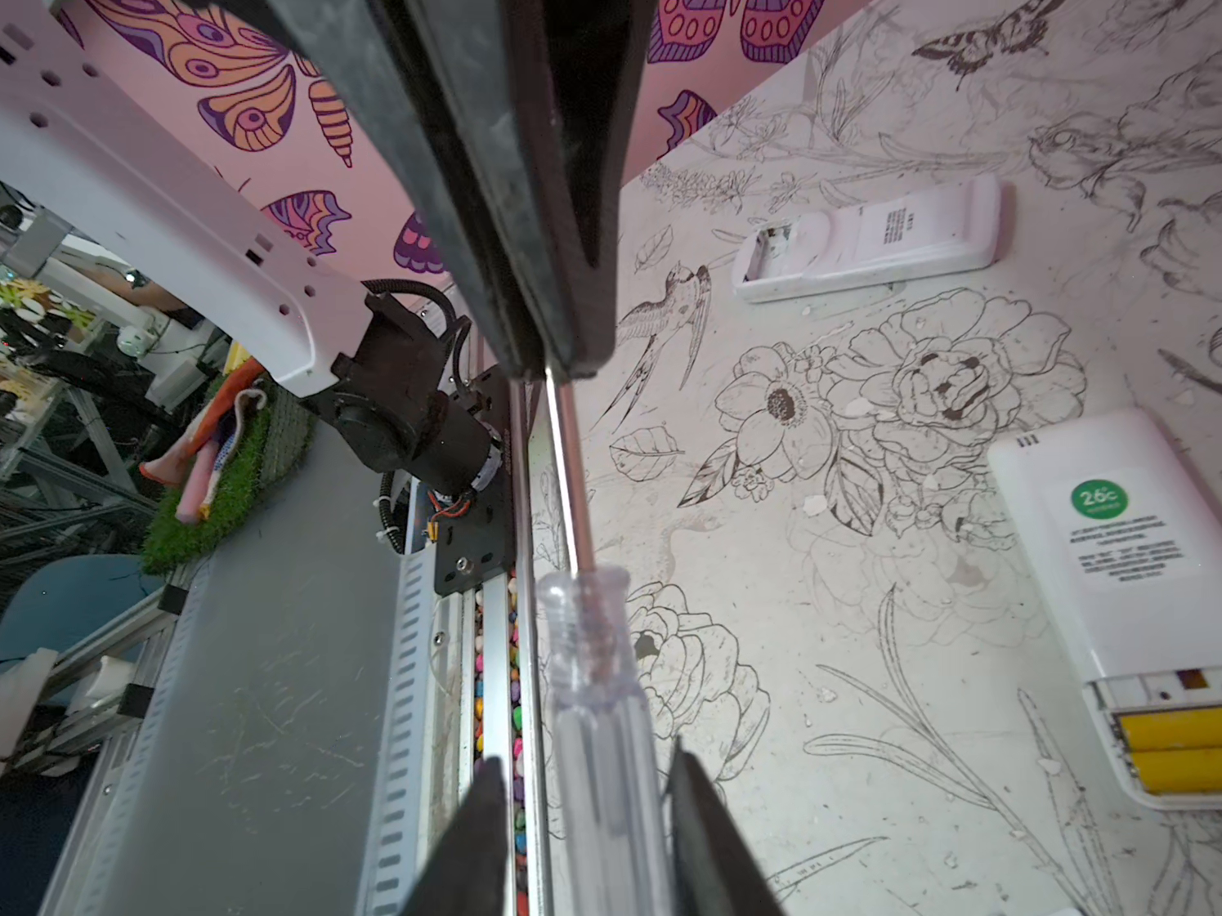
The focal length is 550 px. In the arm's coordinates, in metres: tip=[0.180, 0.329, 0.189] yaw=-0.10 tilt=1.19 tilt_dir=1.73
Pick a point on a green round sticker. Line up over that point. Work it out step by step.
Green round sticker: pixel (1097, 494)
Spot straight below the gripper: (578, 789)
Offset right in the image ≈ 0.131 m
Offset up in the image ≈ 0.102 m
Image right, in the arm's axes = (cos(yaw), sin(yaw)) = (cos(-0.10), sin(-0.10)) = (0.995, -0.100)
Image up, in the arm's axes = (-sin(yaw), cos(yaw)) = (0.100, 0.995)
Move = offset right · image right + offset up · image up = 0.131 · (0.995, -0.100) + 0.102 · (0.100, 0.995) = (0.141, 0.088) m
Target = tip + move = (0.180, 0.329) + (0.141, 0.088) = (0.321, 0.417) m
Length of the move = √(0.141² + 0.088²) = 0.166 m
Lined up before moving (within 0.02 m)? 0.166 ≥ 0.02, so no
